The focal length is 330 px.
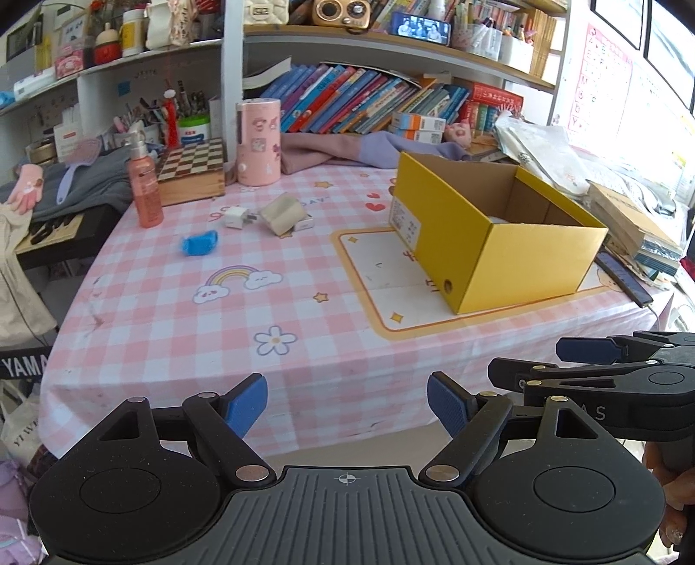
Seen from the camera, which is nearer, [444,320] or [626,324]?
[444,320]

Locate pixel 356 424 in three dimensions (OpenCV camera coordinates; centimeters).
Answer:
(1.0, 15.3, 38.0)

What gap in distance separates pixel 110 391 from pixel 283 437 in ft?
0.683

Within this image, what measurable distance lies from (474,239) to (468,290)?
0.184 feet

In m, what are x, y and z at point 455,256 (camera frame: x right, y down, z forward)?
(0.114, -0.047, 0.335)

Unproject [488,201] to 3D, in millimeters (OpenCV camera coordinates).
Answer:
(243, -173, 513)

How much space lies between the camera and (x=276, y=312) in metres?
0.328

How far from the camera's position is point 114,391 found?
24.0cm

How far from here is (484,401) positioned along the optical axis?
9.7 cm

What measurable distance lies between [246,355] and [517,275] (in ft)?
0.983

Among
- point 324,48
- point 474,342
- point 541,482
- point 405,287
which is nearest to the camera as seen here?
point 541,482

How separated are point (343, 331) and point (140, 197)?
0.369 metres

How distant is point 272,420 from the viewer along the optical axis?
0.323 meters

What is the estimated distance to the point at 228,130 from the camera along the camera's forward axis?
2.032ft

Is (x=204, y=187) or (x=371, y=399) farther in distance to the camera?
(x=204, y=187)

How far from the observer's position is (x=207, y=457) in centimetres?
7.0

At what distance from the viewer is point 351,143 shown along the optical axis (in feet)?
2.190

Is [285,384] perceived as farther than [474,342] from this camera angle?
No

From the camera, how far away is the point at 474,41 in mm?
580

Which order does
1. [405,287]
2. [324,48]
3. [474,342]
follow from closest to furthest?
[474,342] → [405,287] → [324,48]

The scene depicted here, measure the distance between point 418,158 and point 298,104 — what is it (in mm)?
454

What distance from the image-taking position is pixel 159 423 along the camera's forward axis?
82 mm

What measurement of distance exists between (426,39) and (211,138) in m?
0.591
